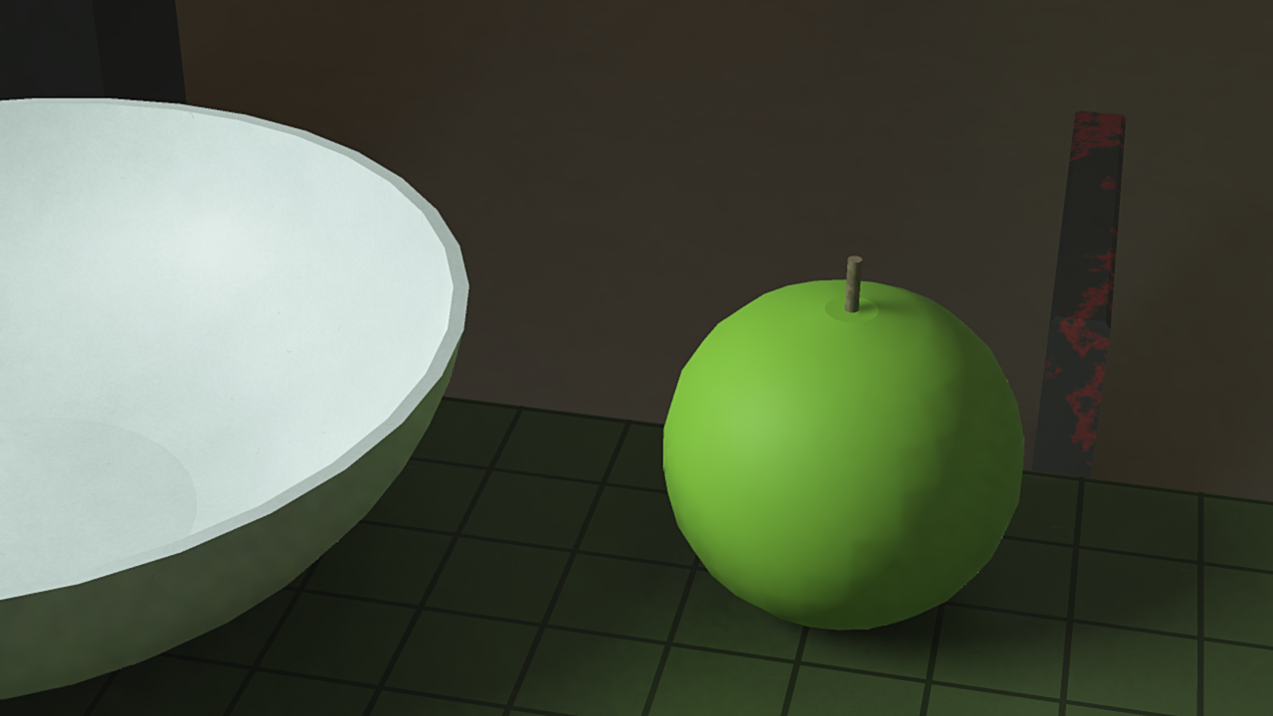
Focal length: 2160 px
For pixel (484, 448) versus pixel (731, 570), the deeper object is pixel (484, 448).
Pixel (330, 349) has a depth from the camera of 45.1 cm.
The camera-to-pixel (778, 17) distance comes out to 276.4 cm.
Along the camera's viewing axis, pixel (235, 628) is 40.4 cm out.
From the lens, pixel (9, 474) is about 44.0 cm away.
